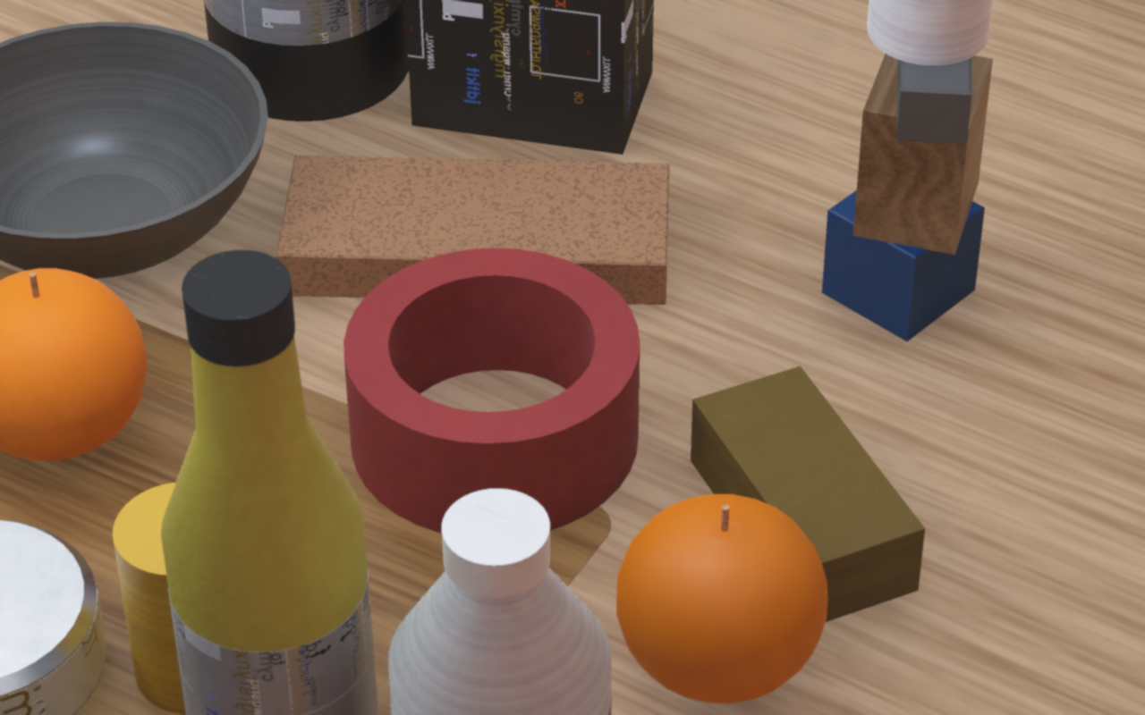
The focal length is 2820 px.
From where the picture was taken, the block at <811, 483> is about 100.0 centimetres away.
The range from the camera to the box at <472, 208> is 113.4 centimetres.
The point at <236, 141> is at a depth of 115.7 centimetres.
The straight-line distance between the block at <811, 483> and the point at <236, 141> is 30.4 centimetres.
